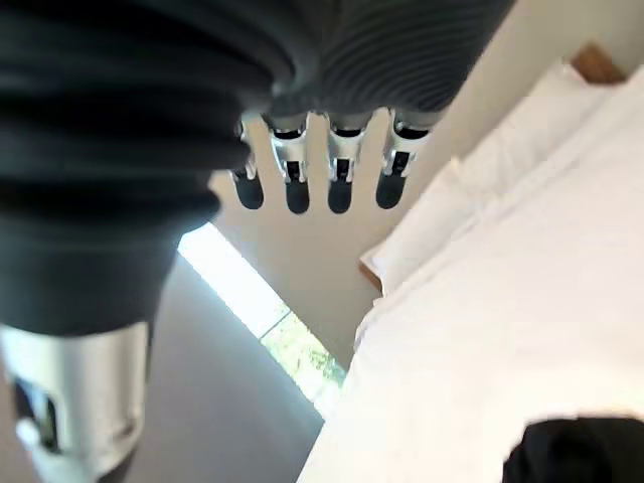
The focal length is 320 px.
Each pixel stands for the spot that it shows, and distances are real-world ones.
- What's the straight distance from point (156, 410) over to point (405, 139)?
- 1500 millimeters
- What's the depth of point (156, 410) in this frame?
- 1303 millimeters
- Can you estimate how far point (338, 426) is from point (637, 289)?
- 666 millimeters
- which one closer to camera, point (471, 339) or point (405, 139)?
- point (405, 139)
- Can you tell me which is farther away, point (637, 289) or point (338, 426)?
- point (338, 426)
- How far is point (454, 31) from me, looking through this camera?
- 73 millimeters
